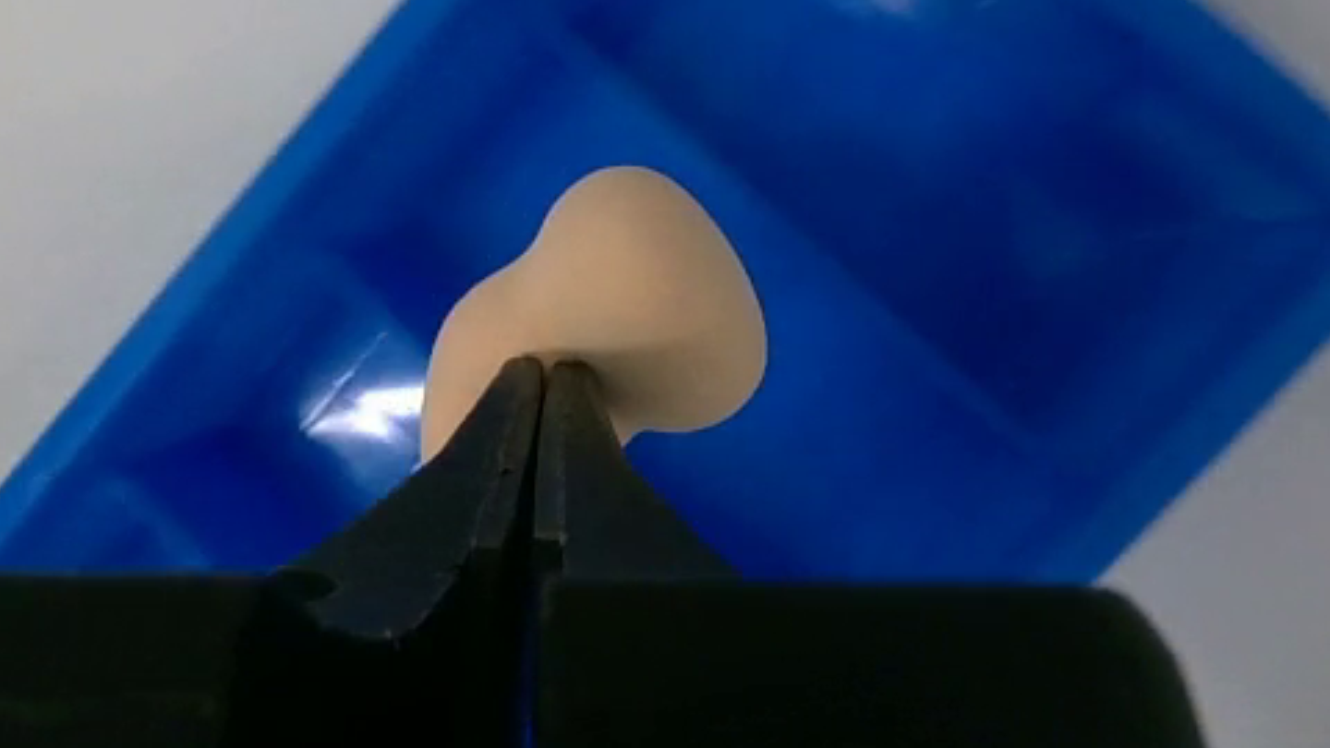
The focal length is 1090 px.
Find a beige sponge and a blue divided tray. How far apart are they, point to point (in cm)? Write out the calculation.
Beige sponge: at (630, 283), depth ≈ 14.5 cm
Blue divided tray: at (1037, 214), depth ≈ 30.6 cm
Offset across the image ≈ 12.2 cm
Depth offset = 30.6 - 14.5 = 16.1 cm
Total distance = √(offset across the image² + depth offset²) = √(12.2² + 16.1²) = 20.2 cm
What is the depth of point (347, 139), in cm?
25.8
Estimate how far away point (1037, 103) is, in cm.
30.4
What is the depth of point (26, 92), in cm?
36.0
